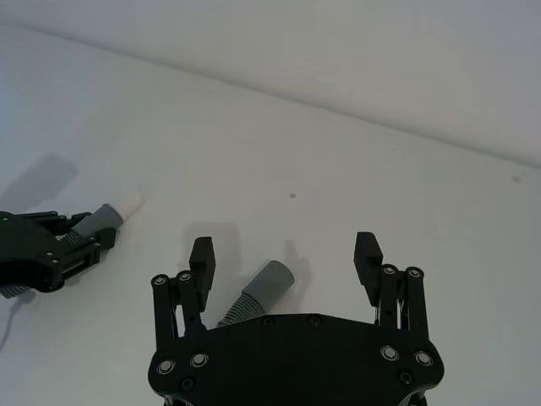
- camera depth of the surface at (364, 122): 45 centimetres.
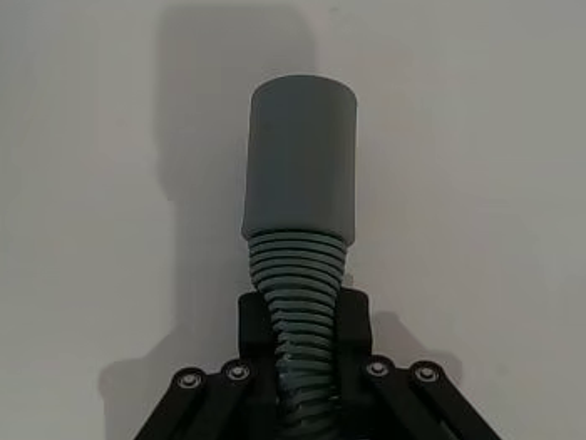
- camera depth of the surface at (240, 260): 19 centimetres.
